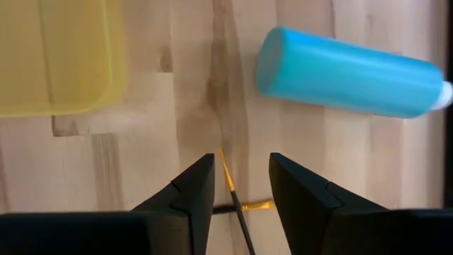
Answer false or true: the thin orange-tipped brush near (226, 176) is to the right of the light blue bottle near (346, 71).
False.
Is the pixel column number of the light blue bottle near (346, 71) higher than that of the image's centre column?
Yes.
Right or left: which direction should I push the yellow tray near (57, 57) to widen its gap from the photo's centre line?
Left.
